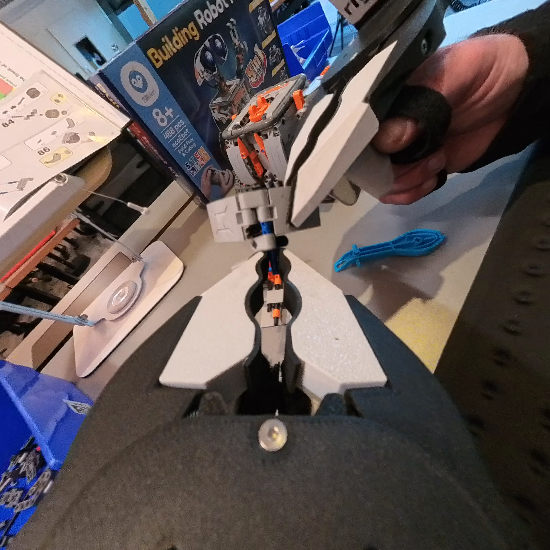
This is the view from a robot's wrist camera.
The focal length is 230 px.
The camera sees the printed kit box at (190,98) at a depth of 13.8 inches.
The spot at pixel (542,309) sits 5.5 inches from the camera.
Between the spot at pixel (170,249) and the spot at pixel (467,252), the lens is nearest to the spot at pixel (467,252).
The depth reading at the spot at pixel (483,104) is 5.5 inches.
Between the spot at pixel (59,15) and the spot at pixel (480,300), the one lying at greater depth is the spot at pixel (59,15).
